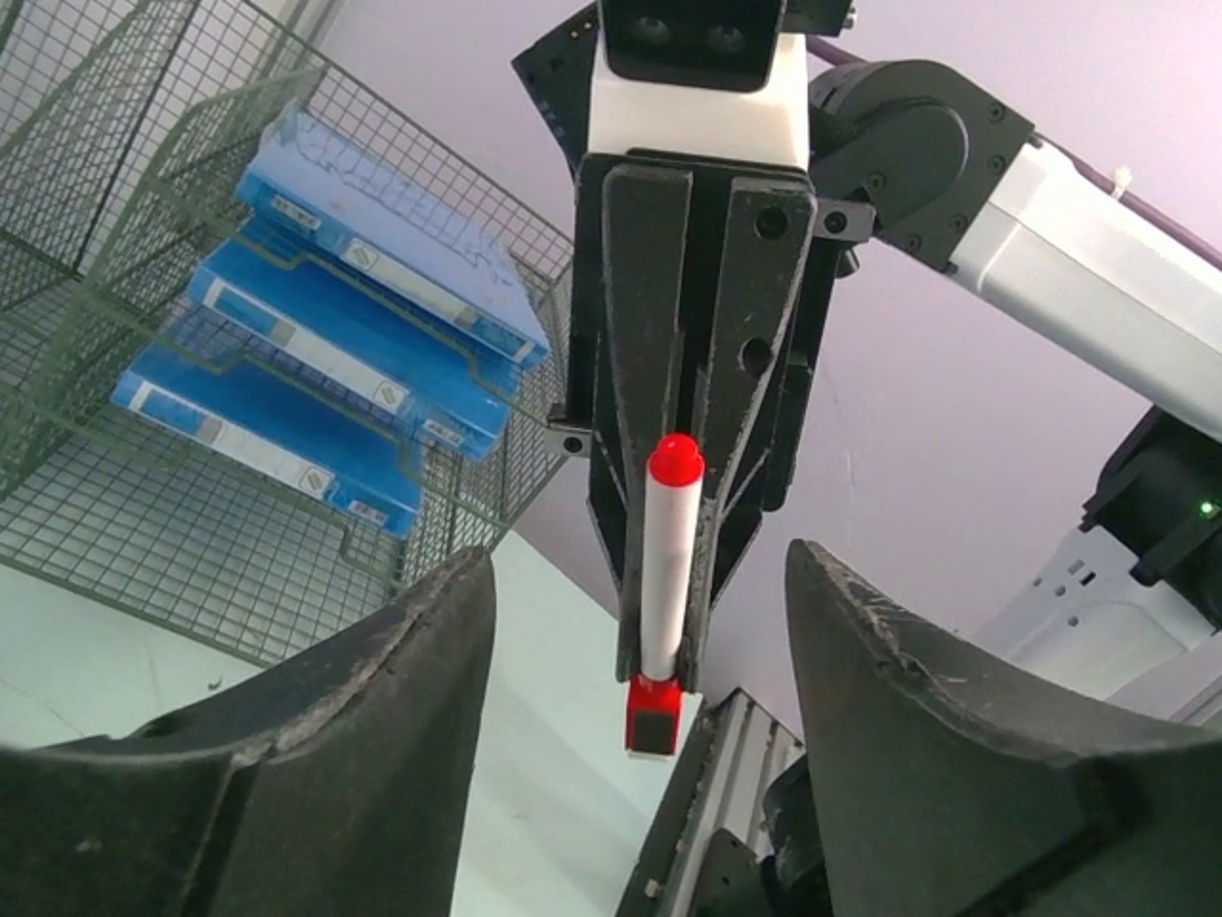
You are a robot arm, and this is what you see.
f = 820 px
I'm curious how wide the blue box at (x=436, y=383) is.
4.5 cm.

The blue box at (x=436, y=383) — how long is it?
15.4 cm.

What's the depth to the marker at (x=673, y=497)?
14.7 cm.

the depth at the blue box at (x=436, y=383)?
41.2 cm.

